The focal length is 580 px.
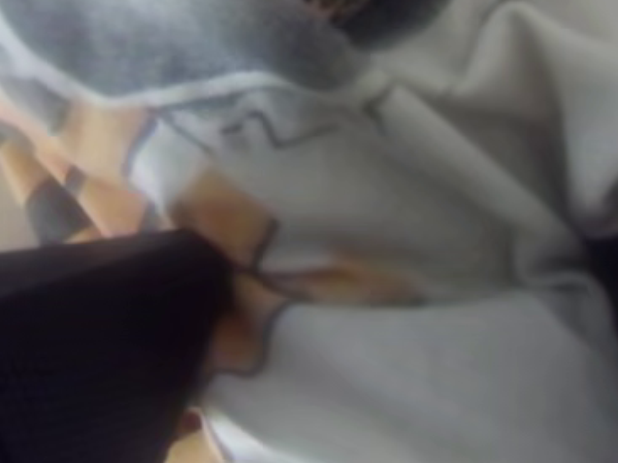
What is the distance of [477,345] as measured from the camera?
92mm

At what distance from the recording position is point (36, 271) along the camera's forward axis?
0.07 metres

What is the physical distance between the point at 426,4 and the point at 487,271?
46mm

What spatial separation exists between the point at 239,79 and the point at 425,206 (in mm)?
36

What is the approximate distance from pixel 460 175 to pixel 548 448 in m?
0.05

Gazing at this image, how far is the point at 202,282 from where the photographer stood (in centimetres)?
9.7

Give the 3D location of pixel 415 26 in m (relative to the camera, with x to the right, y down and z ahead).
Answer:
(0.017, -0.034, 0.091)

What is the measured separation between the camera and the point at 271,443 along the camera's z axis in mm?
95

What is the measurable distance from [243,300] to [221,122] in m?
0.03

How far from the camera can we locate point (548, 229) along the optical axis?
0.09 meters

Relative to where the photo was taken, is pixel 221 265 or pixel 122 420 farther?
pixel 221 265

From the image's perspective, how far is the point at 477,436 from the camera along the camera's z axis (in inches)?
3.54

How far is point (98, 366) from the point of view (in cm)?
7.4

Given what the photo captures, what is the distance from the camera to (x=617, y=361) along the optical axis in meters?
0.09

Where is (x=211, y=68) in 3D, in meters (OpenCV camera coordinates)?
(-0.016, -0.025, 0.089)

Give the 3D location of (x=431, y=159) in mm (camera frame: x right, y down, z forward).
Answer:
(20, -12, 92)

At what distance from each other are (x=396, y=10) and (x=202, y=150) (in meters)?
0.04

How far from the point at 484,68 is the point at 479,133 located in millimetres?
11

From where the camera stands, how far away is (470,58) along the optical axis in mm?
89
